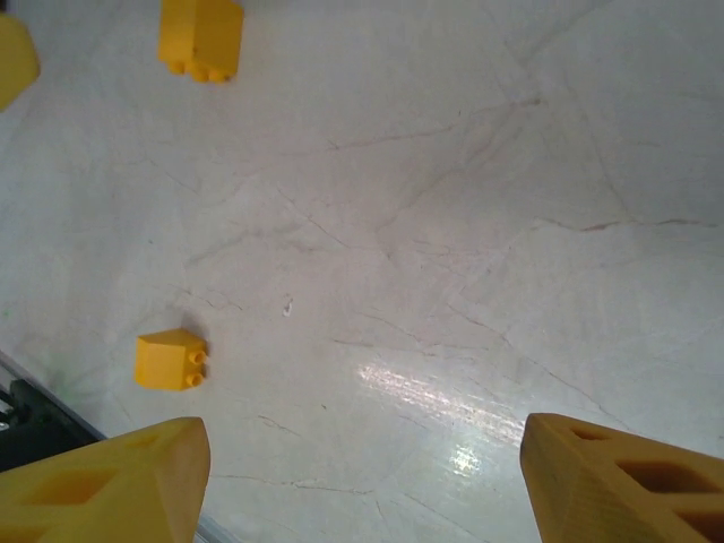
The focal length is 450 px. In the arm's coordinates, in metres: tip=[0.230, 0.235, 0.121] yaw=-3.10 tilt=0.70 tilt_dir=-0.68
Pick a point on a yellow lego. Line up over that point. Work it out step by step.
Yellow lego: at (199, 34)
Spot straight below the gripper: (504, 351)
Offset right in the image ≈ -0.150 m
Offset up in the image ≈ 0.161 m
Image right, in the arm's axes = (cos(yaw), sin(yaw)) = (cos(-3.10), sin(-3.10)) = (-0.999, -0.042)
Image up, in the arm's axes = (-sin(yaw), cos(yaw)) = (0.042, -0.999)
Move = offset right × image right + offset up × image up = -0.150 × (-0.999, -0.042) + 0.161 × (0.042, -0.999) = (0.157, -0.155) m
New position = tip + move = (0.230, 0.235) + (0.157, -0.155) = (0.387, 0.080) m
Length of the move = √(0.157² + (-0.155)²) = 0.221 m
Lined up to begin with (within 0.02 m)? 0.221 ≥ 0.02, so no
